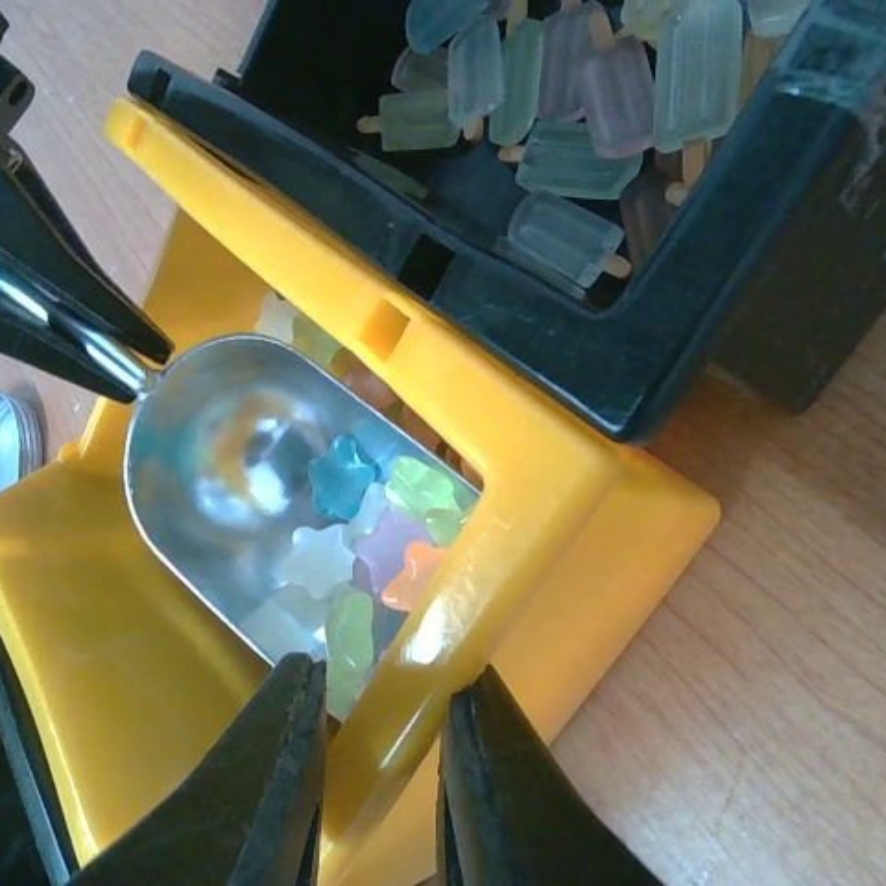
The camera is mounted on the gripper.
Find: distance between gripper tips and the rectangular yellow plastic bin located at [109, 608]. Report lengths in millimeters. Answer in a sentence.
The rectangular yellow plastic bin lies roughly 109 millimeters from the fingertips.
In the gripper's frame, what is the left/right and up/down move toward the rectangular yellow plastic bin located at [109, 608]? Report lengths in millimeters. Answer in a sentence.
To center the rectangular yellow plastic bin located at [109, 608] on the tool axis, the gripper moves 70 millimeters left and 43 millimeters down.
